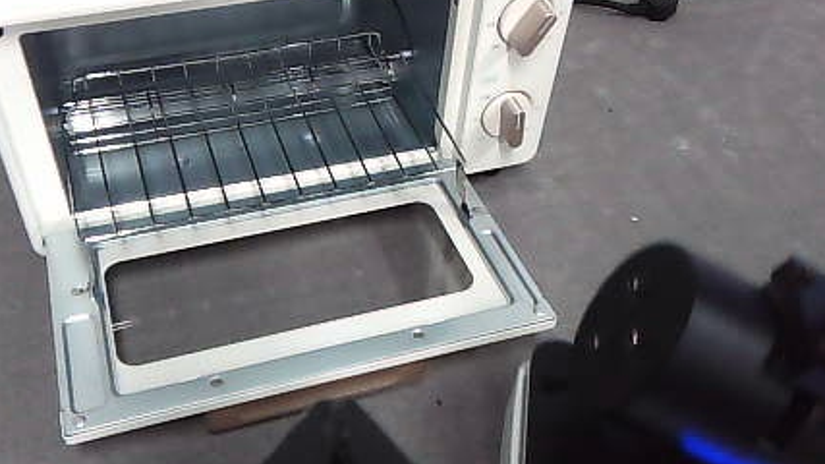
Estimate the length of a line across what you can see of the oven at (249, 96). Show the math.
Real size: about 35.3 cm
Edge pixels: (1, 156), (566, 20)
Size in the image = sqrt((566 - 1)^2 + (156 - 20)^2) = 581 px
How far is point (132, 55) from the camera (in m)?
0.69
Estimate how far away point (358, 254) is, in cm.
62.5
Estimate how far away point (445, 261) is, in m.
0.62
